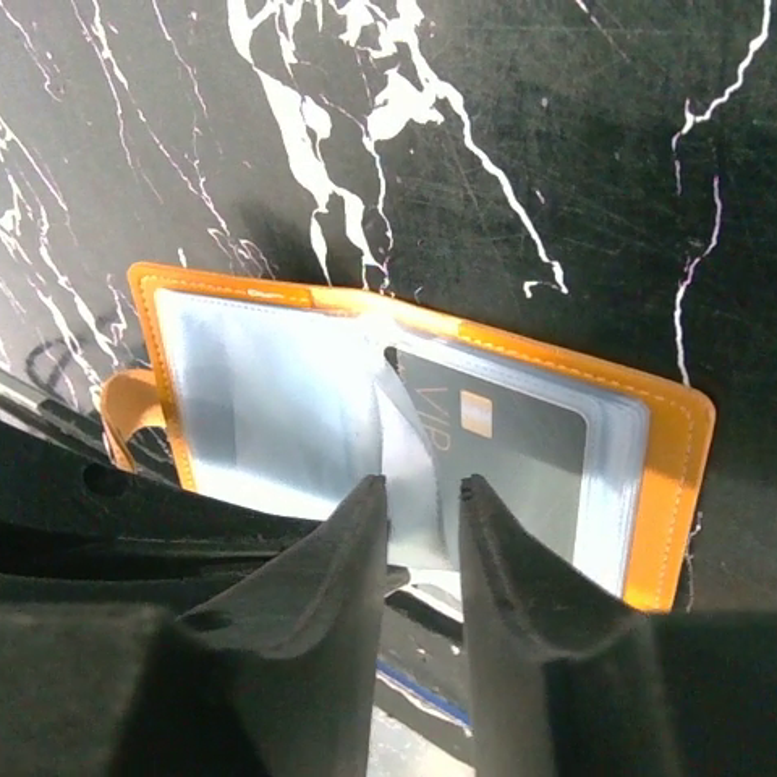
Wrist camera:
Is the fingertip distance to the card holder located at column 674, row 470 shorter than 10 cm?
yep

